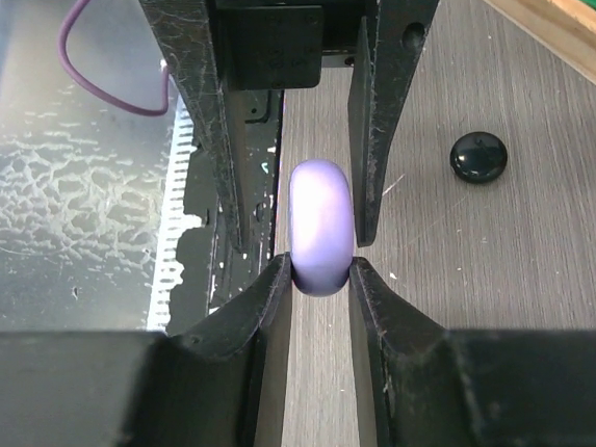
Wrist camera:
### Distance between end-effector fingertips and the black case near (x=478, y=158)?
~256 millimetres

